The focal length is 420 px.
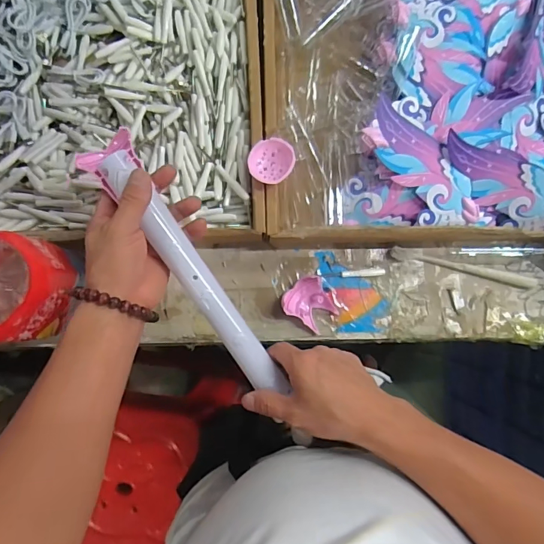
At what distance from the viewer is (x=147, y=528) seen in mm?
741

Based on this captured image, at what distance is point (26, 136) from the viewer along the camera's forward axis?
488 millimetres

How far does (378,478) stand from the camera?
32.4 cm

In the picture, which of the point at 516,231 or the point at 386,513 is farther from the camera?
the point at 516,231

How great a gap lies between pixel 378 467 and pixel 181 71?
46.6 cm

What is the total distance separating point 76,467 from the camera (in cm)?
29.7

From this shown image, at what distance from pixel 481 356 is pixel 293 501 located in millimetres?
843

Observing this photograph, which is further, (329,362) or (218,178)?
(218,178)

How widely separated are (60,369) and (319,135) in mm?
368

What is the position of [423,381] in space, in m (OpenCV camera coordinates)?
(0.432, 0.311, 1.202)

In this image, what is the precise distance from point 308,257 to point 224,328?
0.553 ft

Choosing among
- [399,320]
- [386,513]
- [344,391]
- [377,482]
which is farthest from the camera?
[399,320]

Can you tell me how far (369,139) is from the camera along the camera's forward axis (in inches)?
17.88

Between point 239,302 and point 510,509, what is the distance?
323mm

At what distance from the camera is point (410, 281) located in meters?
0.52

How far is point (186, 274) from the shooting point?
1.242 ft

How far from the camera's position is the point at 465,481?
30.6 centimetres

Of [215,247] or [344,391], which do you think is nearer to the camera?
[344,391]

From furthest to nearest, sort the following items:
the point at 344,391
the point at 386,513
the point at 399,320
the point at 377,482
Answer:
the point at 399,320, the point at 344,391, the point at 377,482, the point at 386,513

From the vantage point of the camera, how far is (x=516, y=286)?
0.51 metres

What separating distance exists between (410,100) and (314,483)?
0.38 metres

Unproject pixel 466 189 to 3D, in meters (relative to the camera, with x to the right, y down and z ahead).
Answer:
(0.216, -0.092, 0.470)

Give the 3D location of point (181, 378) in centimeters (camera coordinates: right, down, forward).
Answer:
(-26.5, 31.4, 124.1)
